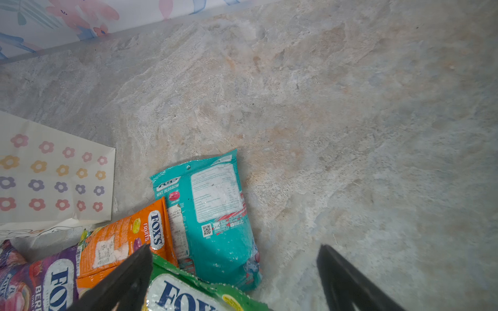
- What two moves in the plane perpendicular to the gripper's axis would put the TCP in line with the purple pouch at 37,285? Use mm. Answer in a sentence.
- Depth aside, aligning with the purple pouch at 37,285 needs a move of 277 millimetres left and 169 millimetres down.
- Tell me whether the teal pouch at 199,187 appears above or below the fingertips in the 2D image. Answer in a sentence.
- The teal pouch at 199,187 appears above the fingertips in the 2D image.
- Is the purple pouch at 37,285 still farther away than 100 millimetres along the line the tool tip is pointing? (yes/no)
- no
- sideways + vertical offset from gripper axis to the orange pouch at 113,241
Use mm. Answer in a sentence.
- In gripper coordinates, pointing the fingers straight at the orange pouch at 113,241 calls for a shift of 159 millimetres left and 102 millimetres down.
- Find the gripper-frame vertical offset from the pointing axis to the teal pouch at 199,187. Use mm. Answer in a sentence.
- The up/down offset of the teal pouch at 199,187 from the tool axis, in the gripper frame, is 47 millimetres down.
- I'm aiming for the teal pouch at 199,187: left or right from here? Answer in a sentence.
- Compared with the jaws, the teal pouch at 199,187 is off to the left.
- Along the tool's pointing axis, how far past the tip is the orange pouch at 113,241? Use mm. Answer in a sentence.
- The approach depth from the fingertips to the orange pouch at 113,241 is about 89 millimetres.
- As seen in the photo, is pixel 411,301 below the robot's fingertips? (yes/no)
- Yes.
